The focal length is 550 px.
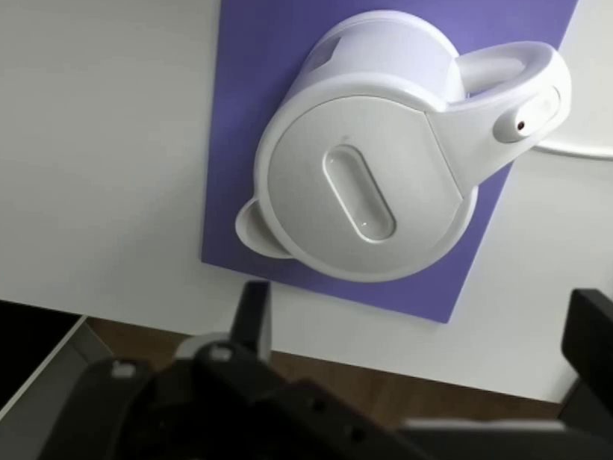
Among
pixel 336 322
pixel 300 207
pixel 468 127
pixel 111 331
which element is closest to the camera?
pixel 468 127

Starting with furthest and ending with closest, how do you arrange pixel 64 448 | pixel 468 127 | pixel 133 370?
pixel 468 127, pixel 133 370, pixel 64 448

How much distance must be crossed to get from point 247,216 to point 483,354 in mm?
350

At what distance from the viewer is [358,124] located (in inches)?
10.94

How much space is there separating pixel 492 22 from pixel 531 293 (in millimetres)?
251

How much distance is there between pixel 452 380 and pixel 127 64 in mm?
451

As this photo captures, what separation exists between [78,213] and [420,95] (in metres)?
0.419

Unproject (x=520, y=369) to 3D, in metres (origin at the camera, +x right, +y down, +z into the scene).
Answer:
(0.223, 0.145, 0.564)

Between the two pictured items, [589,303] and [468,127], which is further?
[468,127]

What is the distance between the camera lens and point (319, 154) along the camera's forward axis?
28.8cm

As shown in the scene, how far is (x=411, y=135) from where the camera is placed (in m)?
0.275

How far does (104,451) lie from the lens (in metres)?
0.086

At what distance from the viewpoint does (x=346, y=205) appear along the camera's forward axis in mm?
299

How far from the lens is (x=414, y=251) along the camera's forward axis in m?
0.307

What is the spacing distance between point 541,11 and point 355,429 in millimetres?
398

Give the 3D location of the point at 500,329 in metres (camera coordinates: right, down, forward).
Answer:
(0.194, 0.100, 0.541)

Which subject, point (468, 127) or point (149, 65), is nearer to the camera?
point (468, 127)

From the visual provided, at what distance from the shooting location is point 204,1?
0.441 meters

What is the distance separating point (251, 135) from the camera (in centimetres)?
48.6

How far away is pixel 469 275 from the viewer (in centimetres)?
51.7

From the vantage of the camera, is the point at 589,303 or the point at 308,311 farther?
the point at 308,311

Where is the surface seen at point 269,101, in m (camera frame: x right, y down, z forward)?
(-0.031, -0.109, 0.468)

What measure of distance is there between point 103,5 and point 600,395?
46.0cm
